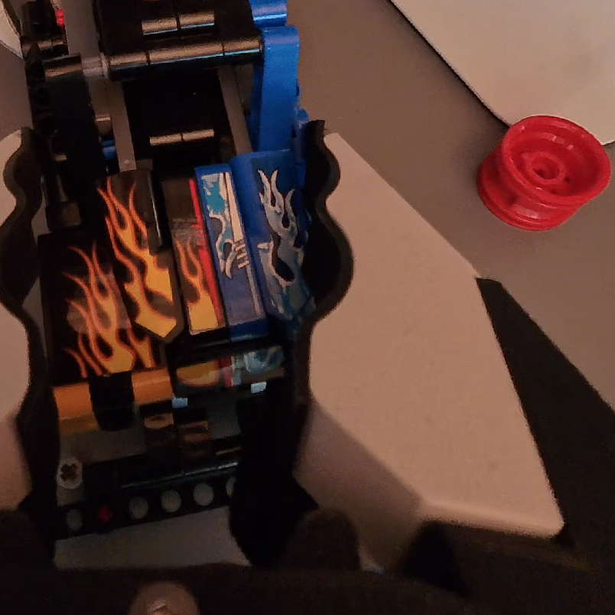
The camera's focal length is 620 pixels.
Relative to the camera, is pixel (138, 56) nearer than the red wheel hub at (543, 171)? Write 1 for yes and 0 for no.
1
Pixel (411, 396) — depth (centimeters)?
8.1 cm.
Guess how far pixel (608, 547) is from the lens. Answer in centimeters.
7.2 cm.
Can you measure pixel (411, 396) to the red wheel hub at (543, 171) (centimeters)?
15.3 cm.
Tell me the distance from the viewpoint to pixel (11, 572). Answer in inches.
2.1 in.
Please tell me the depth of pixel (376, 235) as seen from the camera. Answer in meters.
0.103 m.
